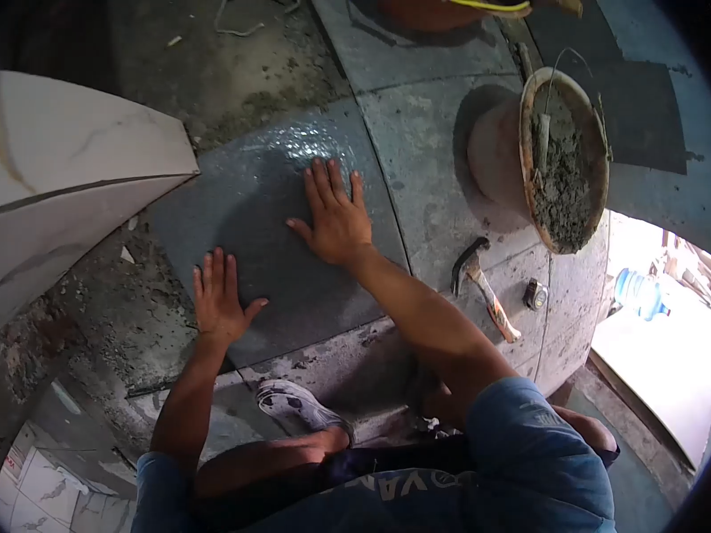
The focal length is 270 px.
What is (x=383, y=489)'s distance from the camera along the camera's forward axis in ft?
0.74

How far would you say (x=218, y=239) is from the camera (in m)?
0.42

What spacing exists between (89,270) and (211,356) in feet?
1.24

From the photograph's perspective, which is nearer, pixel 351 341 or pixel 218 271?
pixel 218 271

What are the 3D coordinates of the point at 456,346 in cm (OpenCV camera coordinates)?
(12.5, 9.8, 31.2)

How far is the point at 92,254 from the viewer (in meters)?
0.38

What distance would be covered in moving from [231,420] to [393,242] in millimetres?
569

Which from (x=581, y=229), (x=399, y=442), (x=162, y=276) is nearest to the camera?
(x=581, y=229)

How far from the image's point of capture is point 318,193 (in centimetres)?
40.7

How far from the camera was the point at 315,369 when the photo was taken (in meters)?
0.54

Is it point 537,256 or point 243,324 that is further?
point 537,256

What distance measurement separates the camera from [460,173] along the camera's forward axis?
0.46 m

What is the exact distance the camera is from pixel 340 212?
1.347ft

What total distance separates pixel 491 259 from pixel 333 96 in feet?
1.48

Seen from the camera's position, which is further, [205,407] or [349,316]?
[349,316]

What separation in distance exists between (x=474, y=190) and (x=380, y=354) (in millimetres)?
386

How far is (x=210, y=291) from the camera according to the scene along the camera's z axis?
1.359ft

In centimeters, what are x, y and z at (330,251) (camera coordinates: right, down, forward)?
(-3.8, -2.3, 41.3)

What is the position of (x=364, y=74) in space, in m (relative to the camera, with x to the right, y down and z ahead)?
(0.021, -0.317, 0.371)

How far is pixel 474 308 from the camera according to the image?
1.898 ft

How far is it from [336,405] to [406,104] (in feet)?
2.13

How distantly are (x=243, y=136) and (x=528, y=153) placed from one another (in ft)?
1.34

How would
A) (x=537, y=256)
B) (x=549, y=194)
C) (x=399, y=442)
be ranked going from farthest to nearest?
1. (x=399, y=442)
2. (x=537, y=256)
3. (x=549, y=194)
